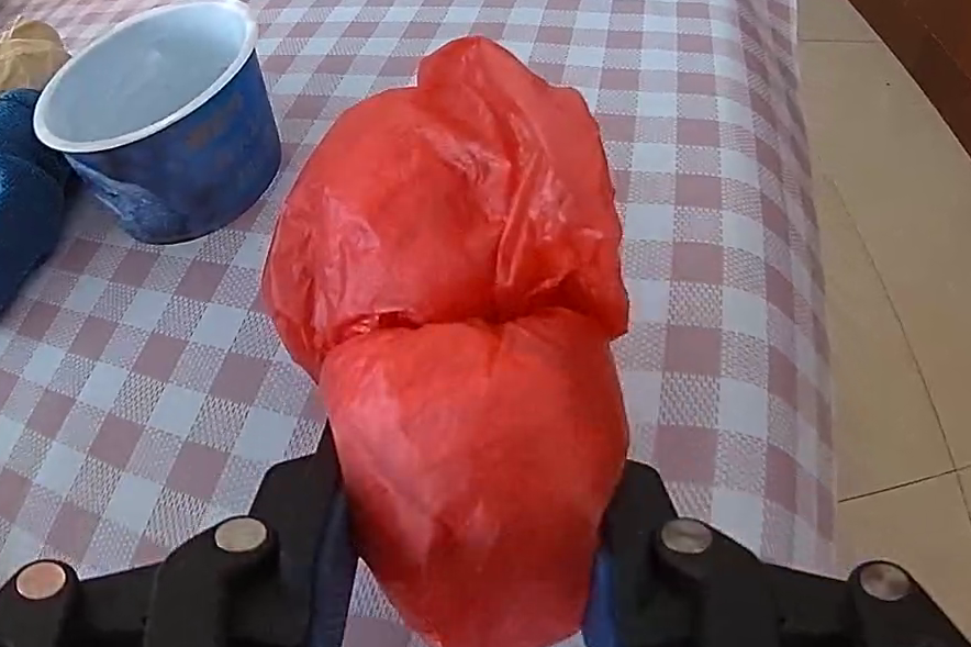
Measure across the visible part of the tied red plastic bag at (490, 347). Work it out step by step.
Actual size ≈ 4.8 cm
Edge pixels: (325, 410), (628, 296)
Size in the image = √((628 − 325)² + (410 − 296)²) = 324 px
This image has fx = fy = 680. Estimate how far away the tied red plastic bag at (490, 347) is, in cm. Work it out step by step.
Depth = focal length × actual size / size in the image = 680 × 4.8 / 324 = 10.1 cm
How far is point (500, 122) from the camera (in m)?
0.104
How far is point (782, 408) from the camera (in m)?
0.154
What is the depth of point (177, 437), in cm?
16.4
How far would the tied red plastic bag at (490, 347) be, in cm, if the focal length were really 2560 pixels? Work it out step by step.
Depth = focal length × actual size / size in the image = 2560 × 4.8 / 324 = 37.9 cm
